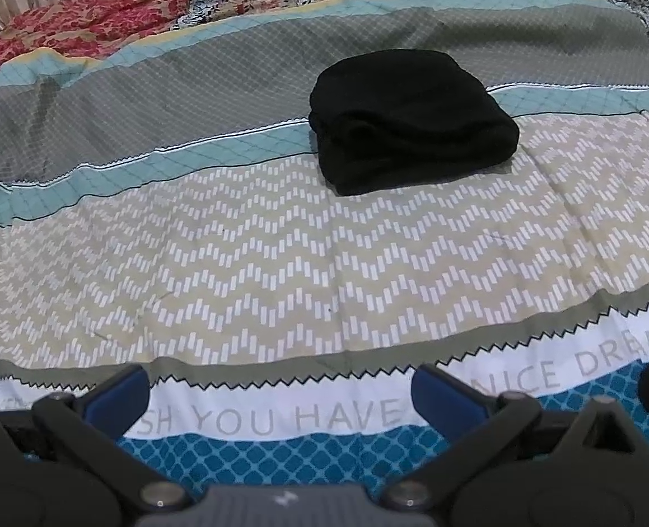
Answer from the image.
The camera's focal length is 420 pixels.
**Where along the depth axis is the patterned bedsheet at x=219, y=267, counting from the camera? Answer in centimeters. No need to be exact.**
33

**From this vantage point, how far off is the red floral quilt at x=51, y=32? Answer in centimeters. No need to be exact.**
69

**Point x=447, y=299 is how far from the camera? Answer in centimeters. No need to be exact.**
27

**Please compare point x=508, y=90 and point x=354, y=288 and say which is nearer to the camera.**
point x=354, y=288

